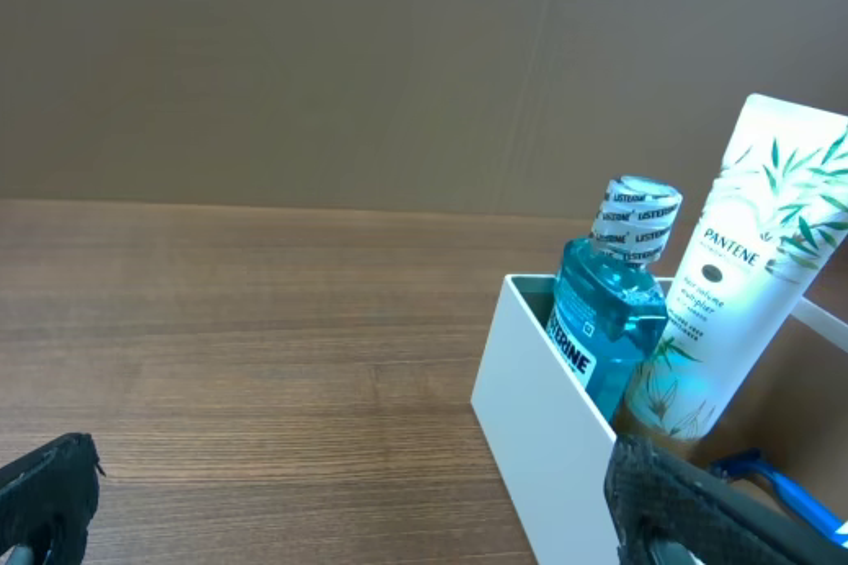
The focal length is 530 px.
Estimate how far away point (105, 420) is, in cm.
32.1
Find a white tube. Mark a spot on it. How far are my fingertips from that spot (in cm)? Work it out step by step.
Where the fingertips would meet: at (349, 460), depth ≈ 9.5 cm
White tube: at (796, 186), depth ≈ 24.2 cm
Ahead = object depth - fingertip depth = 24.2 - 9.5 = 14.7 cm
Right of the fingertips ≈ 20.5 cm
Down from the fingertips ≈ -7.3 cm
Straight-line distance = √(ahead² + right² + down²) = √(14.7² + 20.5² + (-7.3)²) = 26.3 cm
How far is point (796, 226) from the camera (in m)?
0.241
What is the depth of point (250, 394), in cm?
35.1
